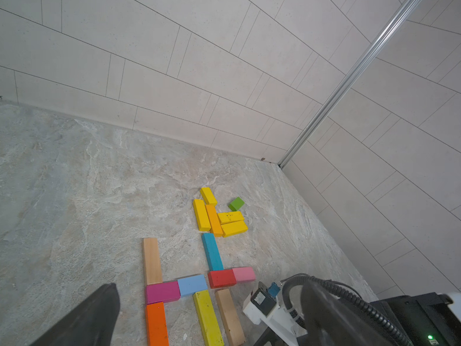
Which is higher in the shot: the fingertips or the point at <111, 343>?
the fingertips
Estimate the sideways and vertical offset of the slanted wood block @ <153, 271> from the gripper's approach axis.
10.7 centimeters to the left, 22.0 centimeters down
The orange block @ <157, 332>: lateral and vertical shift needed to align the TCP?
8.2 centimeters to the left, 24.5 centimeters down
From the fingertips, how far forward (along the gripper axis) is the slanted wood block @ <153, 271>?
19.0 centimeters
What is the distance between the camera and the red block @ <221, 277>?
42.1 centimeters
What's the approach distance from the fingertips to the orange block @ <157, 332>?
10.8 centimeters
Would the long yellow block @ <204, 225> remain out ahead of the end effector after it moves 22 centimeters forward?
yes
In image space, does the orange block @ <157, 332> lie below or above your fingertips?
below
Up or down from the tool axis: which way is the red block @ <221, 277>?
down
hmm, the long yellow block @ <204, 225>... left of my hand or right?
left
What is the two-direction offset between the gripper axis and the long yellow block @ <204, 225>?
1.7 centimeters to the left, 23.7 centimeters down
